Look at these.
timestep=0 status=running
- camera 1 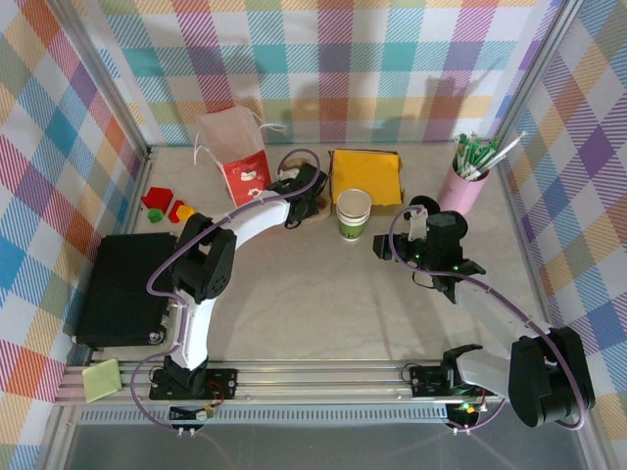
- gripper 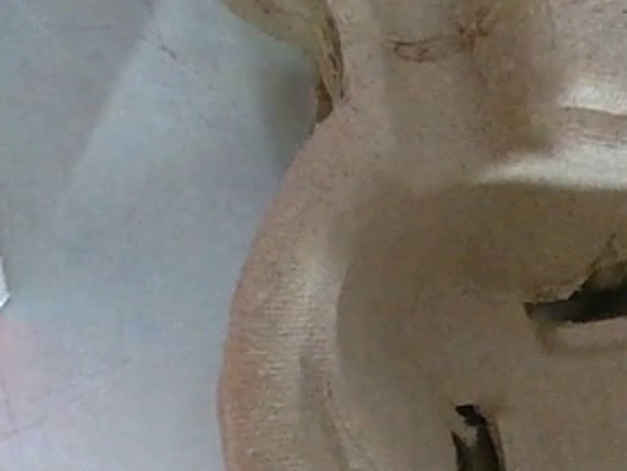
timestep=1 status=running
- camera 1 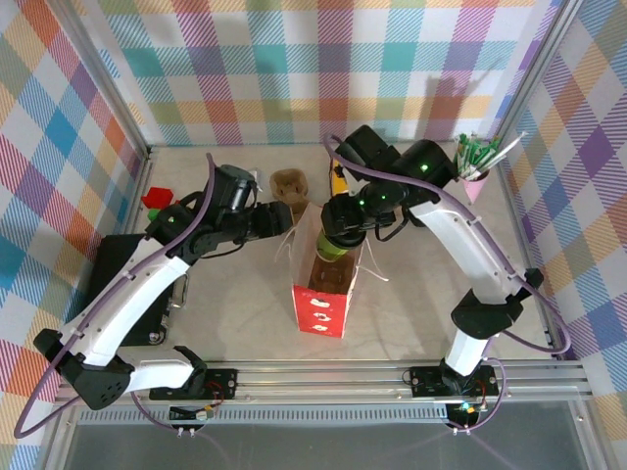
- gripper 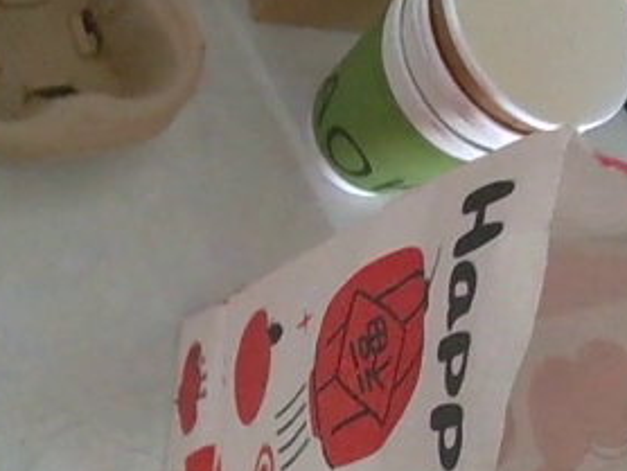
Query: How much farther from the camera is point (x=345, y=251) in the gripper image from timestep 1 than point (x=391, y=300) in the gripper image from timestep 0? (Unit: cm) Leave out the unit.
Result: 11.5
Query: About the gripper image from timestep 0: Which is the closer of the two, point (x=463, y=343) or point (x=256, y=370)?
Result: point (x=256, y=370)
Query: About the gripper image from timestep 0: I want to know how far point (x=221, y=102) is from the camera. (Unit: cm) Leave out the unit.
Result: 16.2
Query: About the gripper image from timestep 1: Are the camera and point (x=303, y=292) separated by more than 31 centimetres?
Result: No.
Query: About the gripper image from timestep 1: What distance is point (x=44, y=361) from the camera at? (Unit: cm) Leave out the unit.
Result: 35.8
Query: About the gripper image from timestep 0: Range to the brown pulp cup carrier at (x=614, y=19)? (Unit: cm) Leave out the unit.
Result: 9.0
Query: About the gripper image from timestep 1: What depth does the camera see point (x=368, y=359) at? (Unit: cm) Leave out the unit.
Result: 19.9
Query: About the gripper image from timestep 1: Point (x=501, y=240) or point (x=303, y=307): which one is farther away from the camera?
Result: point (x=303, y=307)
